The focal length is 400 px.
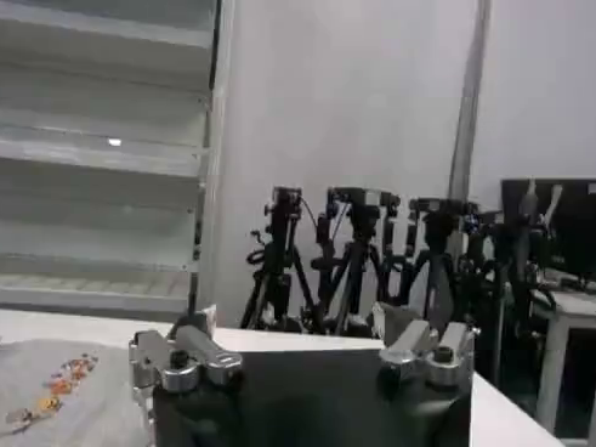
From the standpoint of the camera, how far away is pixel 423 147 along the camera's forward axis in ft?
5.90

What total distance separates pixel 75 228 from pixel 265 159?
74.9 cm

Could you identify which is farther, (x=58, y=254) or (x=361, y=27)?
(x=361, y=27)

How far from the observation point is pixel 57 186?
1.33 metres

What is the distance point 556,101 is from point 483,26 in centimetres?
48.7

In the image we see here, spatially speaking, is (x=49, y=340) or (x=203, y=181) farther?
(x=203, y=181)

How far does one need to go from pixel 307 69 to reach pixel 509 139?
971 millimetres

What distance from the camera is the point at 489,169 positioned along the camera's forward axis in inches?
72.82

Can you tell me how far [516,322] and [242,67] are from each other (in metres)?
1.36

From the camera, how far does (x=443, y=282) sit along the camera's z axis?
1.32 m

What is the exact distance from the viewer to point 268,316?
1.18 m

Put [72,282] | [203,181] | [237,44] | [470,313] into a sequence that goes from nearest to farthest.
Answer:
[203,181], [72,282], [470,313], [237,44]

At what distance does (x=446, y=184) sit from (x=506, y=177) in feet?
0.96

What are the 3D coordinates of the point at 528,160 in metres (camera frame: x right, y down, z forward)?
(1.062, -0.287, 1.872)

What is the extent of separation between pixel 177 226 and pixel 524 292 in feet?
3.80

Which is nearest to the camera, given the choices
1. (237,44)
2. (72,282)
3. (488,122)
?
(72,282)

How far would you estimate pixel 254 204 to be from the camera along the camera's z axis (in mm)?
1648

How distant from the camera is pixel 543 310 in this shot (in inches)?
51.65

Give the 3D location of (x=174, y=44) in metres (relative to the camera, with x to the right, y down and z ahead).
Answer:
(-0.339, -0.488, 1.094)

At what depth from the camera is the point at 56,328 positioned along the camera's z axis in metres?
0.62

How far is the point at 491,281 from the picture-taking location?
139.2 centimetres

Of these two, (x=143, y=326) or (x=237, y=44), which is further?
(x=237, y=44)

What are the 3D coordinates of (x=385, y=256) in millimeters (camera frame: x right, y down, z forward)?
(299, 115, 1387)
